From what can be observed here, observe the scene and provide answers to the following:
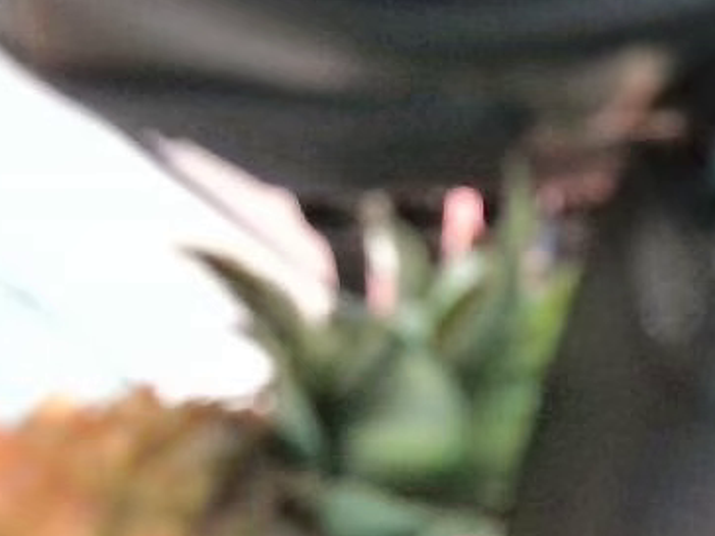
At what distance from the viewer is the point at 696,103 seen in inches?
2.04

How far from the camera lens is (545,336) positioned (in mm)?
88

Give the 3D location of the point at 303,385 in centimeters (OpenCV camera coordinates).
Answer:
(-0.9, 2.0, 10.0)

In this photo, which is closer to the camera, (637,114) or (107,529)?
(637,114)

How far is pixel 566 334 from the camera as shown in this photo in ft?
0.205

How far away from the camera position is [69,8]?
0.059 metres

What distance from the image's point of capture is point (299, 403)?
9.9cm

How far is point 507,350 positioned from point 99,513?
0.229 feet

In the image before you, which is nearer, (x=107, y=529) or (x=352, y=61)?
(x=352, y=61)

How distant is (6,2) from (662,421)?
6.7cm

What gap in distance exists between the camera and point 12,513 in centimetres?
10.0

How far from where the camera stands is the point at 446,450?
9.0cm

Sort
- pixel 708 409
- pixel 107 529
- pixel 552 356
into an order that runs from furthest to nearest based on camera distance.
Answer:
1. pixel 107 529
2. pixel 552 356
3. pixel 708 409

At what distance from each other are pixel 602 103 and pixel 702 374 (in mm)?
26

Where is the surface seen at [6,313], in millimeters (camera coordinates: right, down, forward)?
(-128, 19, 251)

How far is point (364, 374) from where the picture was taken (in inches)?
3.86

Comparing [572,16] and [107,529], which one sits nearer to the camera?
[572,16]

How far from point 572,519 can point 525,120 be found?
0.042 meters

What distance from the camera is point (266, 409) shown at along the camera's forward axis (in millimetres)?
103

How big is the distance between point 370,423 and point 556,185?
4.9 cm

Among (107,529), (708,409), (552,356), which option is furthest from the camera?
(107,529)

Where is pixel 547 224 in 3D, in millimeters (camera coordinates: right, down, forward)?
(29, -7, 91)
